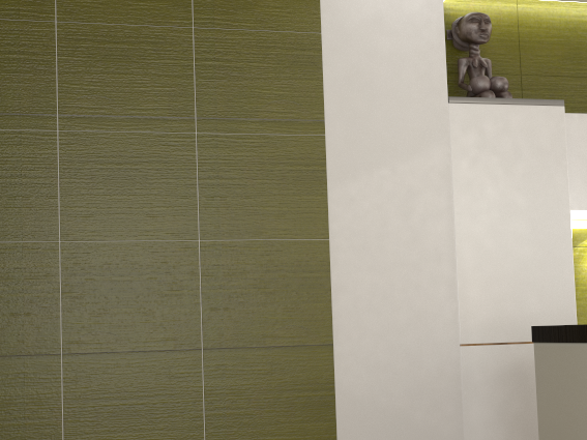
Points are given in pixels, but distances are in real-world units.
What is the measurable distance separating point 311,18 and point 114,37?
31.2 inches

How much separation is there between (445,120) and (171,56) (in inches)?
45.3

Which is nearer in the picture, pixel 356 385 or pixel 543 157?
pixel 356 385

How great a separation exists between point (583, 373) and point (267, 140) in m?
1.49

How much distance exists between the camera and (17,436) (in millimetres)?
3211

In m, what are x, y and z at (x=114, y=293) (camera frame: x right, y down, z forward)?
(-0.67, 0.27, 3.37)

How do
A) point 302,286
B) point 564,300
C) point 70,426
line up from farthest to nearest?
point 564,300 → point 302,286 → point 70,426

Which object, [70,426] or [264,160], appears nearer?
[70,426]

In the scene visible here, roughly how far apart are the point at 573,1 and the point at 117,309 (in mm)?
2668

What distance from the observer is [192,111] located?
3540mm

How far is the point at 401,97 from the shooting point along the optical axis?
379 cm

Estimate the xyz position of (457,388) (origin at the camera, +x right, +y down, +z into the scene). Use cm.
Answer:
(66, 68, 370)

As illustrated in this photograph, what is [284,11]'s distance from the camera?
145 inches

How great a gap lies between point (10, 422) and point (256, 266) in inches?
42.3

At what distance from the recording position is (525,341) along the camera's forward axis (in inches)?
150

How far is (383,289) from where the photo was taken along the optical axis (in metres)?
3.67

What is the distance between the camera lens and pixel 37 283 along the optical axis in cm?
330

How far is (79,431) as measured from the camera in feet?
10.7

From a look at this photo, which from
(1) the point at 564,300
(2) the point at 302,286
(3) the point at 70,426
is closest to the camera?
(3) the point at 70,426

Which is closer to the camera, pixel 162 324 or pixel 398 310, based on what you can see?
pixel 162 324

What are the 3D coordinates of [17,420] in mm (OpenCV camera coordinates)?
(-992, 720, 3217)

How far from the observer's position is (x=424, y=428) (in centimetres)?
364

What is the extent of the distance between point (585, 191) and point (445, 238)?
78cm
